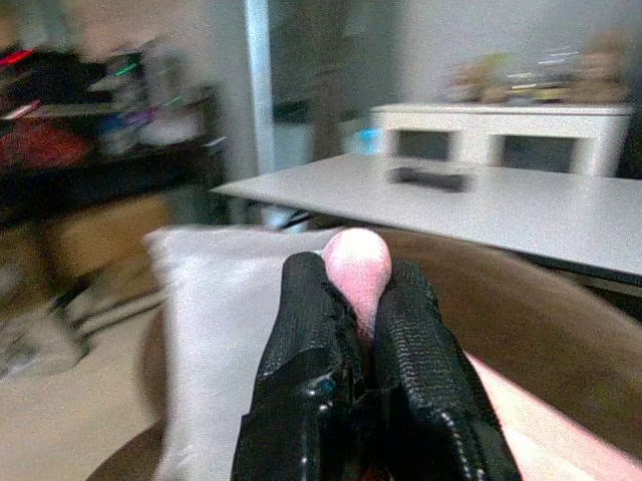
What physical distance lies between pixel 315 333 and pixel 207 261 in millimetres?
445

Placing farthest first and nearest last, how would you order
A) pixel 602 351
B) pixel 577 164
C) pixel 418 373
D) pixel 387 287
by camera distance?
pixel 577 164, pixel 602 351, pixel 387 287, pixel 418 373

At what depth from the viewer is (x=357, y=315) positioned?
0.075m

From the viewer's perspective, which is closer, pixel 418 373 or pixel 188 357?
pixel 418 373

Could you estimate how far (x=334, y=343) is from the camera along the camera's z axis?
0.206 feet

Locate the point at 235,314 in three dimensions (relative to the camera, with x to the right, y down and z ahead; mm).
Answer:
(-96, 87, 461)

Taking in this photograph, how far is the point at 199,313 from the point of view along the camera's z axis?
0.474 m

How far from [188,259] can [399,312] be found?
1.506 ft

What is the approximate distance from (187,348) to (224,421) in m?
0.093

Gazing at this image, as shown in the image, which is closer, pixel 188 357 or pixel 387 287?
pixel 387 287

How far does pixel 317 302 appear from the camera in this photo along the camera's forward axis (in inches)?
2.87

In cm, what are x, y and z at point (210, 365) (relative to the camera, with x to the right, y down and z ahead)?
(-12.4, 14.5, 46.0)

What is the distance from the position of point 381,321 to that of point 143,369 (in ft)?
2.491

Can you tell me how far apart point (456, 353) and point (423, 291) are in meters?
0.019

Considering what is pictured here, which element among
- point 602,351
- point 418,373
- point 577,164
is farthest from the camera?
point 577,164

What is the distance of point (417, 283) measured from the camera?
3.32 inches

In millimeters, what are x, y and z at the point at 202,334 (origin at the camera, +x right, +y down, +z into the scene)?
(-136, 112, 469)

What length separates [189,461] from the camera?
473 mm

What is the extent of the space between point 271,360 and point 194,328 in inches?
17.41

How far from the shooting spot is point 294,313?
0.234 feet

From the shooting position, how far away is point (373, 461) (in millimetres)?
63

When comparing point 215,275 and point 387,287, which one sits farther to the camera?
point 215,275

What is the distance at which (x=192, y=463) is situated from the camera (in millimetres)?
470
